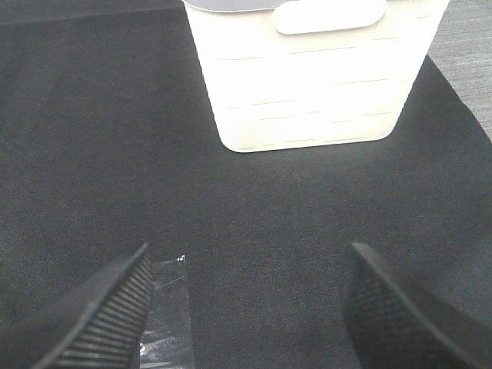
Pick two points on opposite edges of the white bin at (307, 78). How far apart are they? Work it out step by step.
Real size ≈ 21.0 cm
Opposite edges: (203, 76), (416, 76)
Size in the image = 416 - 203 = 213 px
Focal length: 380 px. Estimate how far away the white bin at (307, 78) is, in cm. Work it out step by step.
Depth = focal length × real size / size in the image = 380 × 21.0 / 213 = 37.5 cm
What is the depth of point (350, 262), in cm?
11.3
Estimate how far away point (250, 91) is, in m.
0.380
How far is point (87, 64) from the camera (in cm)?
58.6
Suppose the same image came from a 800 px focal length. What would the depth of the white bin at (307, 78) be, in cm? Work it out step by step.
Depth = focal length × real size / size in the image = 800 × 21.0 / 213 = 78.9 cm
